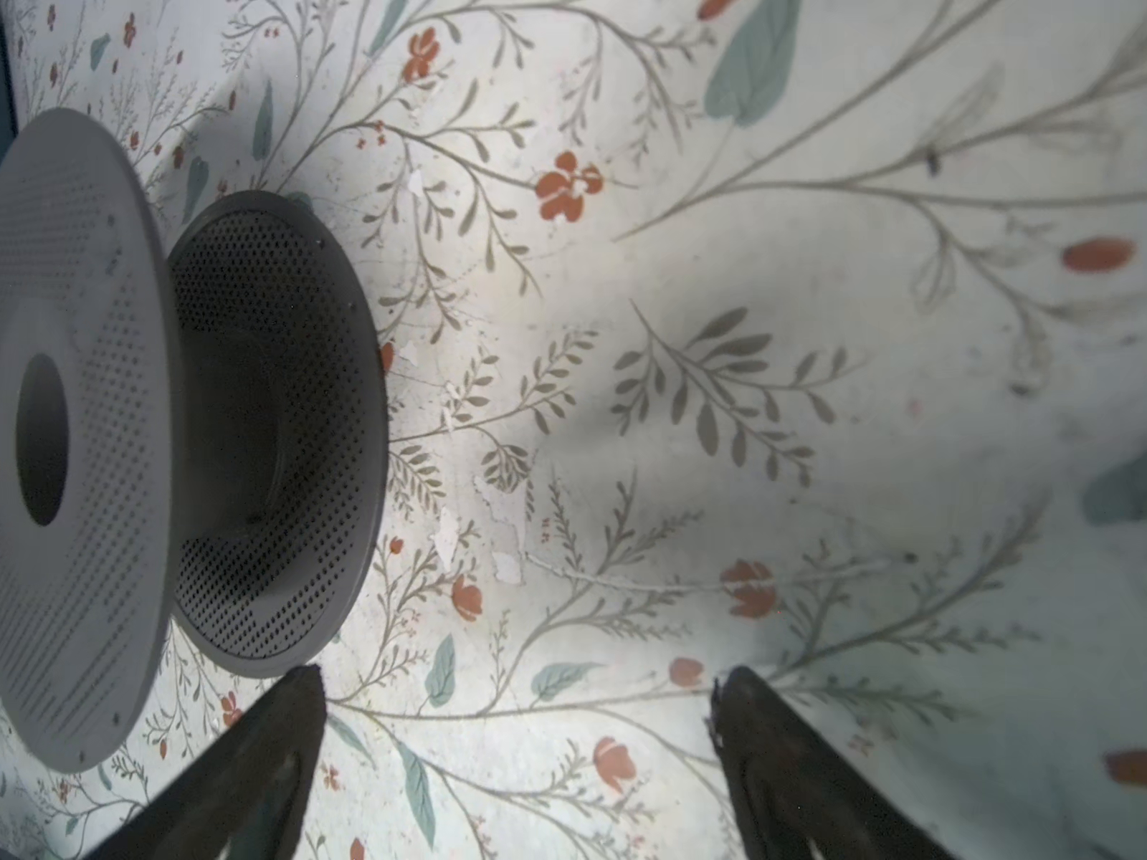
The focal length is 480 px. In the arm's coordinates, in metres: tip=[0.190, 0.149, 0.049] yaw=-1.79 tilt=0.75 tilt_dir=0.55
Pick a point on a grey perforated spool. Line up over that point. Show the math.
Grey perforated spool: pixel (74, 446)
Where the gripper would land: (595, 630)
Gap right in the image ≈ -0.137 m
Gap up in the image ≈ 0.045 m
Image right, in the arm's axes = (cos(yaw), sin(yaw)) = (cos(-1.79), sin(-1.79)) = (-0.217, -0.976)
Image up, in the arm's axes = (-sin(yaw), cos(yaw)) = (0.976, -0.217)
Move = gap right × image right + gap up × image up = -0.137 × (-0.217, -0.976) + 0.045 × (0.976, -0.217) = (0.074, 0.124) m
Target = tip + move = (0.190, 0.149) + (0.074, 0.124) = (0.264, 0.273) m
Length of the move = √(0.074² + 0.124²) = 0.144 m
Lined up already (within 0.02 m)? 0.144 ≥ 0.02, so no
